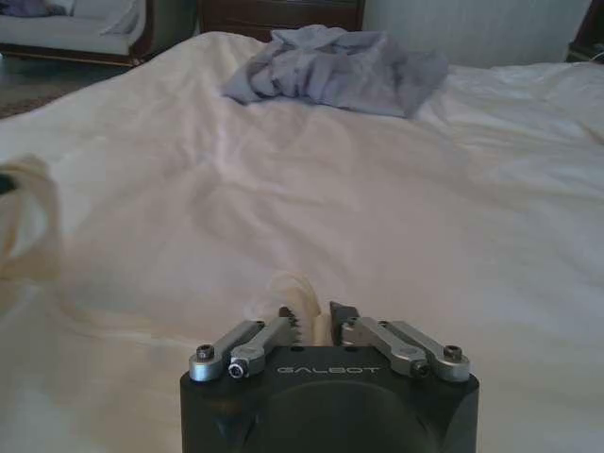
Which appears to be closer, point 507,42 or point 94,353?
point 94,353

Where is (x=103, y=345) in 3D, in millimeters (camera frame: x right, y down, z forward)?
(-139, 84, 263)

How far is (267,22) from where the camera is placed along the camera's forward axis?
2519mm

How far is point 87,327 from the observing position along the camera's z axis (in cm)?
27.6

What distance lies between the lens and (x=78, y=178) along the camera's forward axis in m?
0.457

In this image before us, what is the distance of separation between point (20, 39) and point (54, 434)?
3.335 metres

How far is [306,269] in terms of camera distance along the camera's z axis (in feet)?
1.210

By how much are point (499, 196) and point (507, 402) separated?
30.1 centimetres

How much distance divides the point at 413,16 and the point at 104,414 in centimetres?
324.9

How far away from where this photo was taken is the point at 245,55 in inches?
43.63

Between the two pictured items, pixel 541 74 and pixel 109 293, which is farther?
pixel 541 74

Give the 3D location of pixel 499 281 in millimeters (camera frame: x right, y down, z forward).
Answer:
(198, 52, 359)

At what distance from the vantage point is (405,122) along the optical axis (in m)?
0.721

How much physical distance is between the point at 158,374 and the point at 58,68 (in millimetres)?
3722

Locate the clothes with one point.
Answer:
[300, 292]

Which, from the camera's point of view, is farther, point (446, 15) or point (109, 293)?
point (446, 15)

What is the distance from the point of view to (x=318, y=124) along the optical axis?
2.204 feet

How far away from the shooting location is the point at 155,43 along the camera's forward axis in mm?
2535
